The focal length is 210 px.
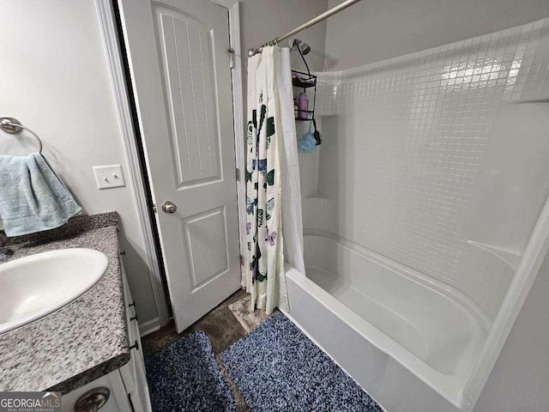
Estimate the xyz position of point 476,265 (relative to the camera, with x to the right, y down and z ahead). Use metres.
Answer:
(1.13, 0.33, 1.17)

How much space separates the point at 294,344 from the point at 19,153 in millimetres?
1662

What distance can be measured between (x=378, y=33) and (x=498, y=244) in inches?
58.2

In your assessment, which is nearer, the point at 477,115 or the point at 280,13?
the point at 477,115

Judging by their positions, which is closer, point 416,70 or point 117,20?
point 117,20

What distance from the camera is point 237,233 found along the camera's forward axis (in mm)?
1608

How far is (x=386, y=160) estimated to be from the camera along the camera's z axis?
1490 mm

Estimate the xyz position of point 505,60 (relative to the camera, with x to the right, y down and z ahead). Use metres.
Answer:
(1.08, -0.68, 0.98)

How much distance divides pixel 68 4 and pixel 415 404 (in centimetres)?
214

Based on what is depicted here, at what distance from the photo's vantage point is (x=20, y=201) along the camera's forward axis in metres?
0.83

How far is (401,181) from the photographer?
1434 millimetres

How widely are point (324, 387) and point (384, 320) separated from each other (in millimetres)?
618

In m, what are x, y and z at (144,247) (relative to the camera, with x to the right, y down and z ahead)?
(-0.76, 0.24, 1.24)

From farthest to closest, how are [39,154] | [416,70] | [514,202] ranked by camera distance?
[416,70] → [514,202] → [39,154]

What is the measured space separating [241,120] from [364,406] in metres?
1.72

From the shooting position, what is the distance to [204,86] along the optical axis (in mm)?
1181

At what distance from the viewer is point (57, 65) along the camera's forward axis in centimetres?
86

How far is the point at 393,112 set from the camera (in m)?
1.41

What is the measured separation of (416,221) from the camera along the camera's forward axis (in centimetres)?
140

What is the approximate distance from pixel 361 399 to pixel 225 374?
0.72 m

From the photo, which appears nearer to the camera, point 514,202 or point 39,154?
point 39,154

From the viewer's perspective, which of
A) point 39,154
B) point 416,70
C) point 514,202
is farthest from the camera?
point 416,70

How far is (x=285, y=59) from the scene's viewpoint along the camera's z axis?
1.14 metres
